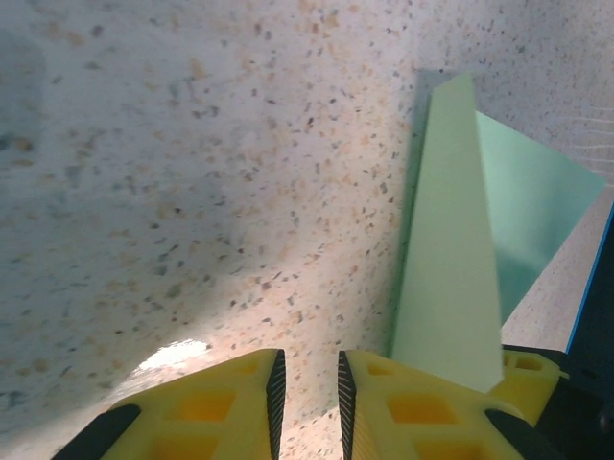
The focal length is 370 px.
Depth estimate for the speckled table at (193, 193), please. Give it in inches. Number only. 3.6
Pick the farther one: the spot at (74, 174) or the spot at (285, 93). spot at (285, 93)
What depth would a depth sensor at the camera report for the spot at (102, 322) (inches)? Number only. 3.3
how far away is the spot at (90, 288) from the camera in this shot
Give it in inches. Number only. 3.2
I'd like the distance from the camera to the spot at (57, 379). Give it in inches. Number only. 3.1
